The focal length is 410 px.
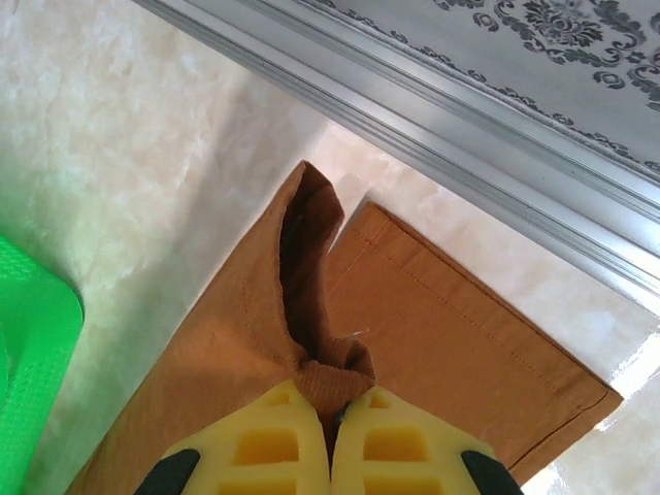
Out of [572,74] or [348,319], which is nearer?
[572,74]

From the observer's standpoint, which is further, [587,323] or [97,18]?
[97,18]

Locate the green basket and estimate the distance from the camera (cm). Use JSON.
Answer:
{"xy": [31, 352], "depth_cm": 28.0}

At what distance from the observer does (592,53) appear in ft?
0.534

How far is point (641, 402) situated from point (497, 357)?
3.09 inches

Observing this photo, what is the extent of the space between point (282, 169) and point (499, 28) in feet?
0.490

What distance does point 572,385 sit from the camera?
233 millimetres

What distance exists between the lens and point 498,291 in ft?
0.790

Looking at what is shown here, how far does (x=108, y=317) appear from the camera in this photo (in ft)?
1.100

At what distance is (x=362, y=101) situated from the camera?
0.260 meters

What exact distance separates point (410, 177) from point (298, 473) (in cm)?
21.3

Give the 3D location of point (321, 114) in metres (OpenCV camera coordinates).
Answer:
(-0.006, -0.089, 0.263)

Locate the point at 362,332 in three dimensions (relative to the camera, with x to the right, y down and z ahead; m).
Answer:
(0.021, 0.053, 0.268)

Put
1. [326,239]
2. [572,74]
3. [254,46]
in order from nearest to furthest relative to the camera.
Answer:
1. [326,239]
2. [572,74]
3. [254,46]

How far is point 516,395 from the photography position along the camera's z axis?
24.3 centimetres

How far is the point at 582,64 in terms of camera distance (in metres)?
0.175

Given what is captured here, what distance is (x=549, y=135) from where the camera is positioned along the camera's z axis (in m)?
0.250

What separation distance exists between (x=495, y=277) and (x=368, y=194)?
92mm
